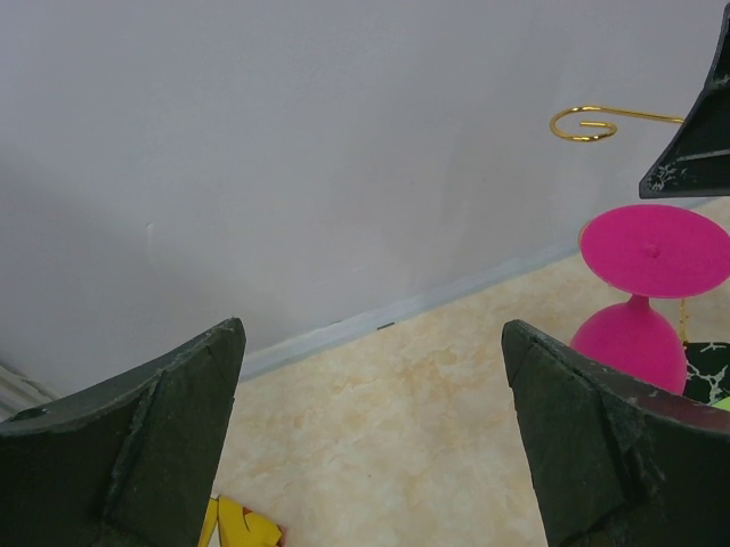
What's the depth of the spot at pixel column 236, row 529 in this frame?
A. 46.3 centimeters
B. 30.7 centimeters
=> A.
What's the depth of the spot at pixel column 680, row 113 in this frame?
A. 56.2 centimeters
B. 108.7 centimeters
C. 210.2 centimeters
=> A.
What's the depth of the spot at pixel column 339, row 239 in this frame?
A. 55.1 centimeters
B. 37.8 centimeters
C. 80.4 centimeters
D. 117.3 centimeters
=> A.
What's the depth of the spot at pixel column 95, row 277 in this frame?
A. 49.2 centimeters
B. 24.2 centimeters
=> A.
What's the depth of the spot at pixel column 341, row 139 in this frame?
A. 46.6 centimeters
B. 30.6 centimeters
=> A.
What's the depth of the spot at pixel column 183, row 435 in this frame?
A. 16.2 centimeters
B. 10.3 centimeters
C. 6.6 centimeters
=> B.
